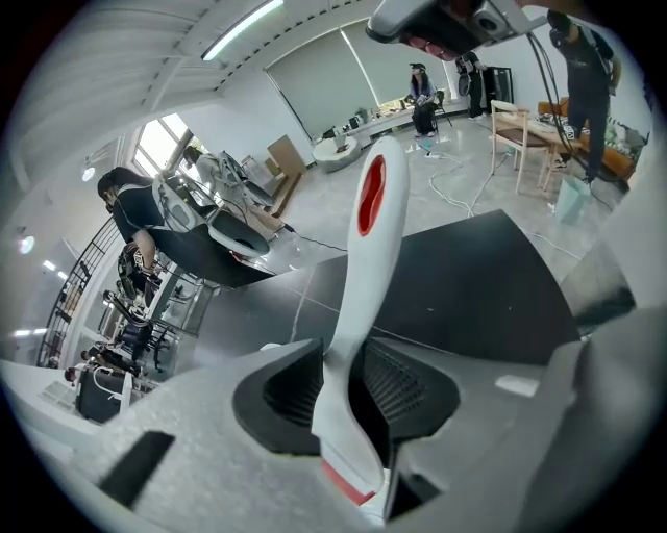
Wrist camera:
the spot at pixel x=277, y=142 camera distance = 303 cm
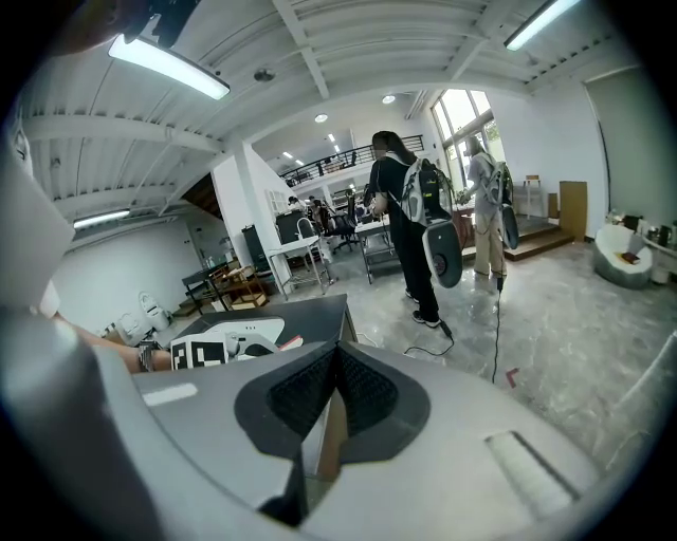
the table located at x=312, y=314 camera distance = 53 cm
